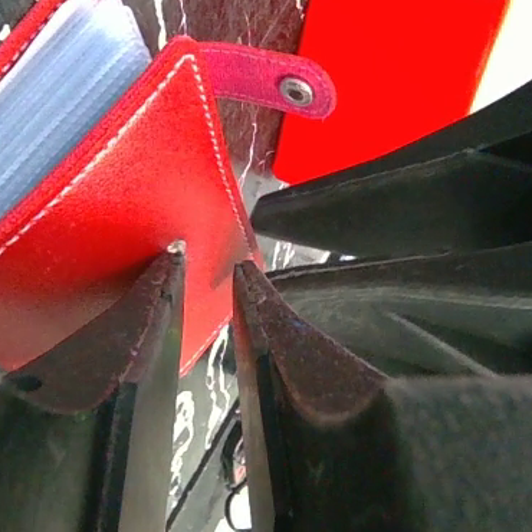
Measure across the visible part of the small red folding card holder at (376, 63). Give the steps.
Physical size: about 7.5 cm
Endpoints: (300, 48), (476, 85)
Apparent size = sqrt((476 - 300)^2 + (85 - 48)^2) = 180 px
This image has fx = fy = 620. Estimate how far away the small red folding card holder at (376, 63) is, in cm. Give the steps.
Distance = focal length * physical size / apparent size = 620 * 7.5 / 180 = 25.8 cm
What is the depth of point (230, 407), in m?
0.397
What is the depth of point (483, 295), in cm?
13.4
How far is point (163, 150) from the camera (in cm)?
12.6
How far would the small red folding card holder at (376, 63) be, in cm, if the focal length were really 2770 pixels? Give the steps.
Distance = focal length * physical size / apparent size = 2770 * 7.5 / 180 = 115.4 cm
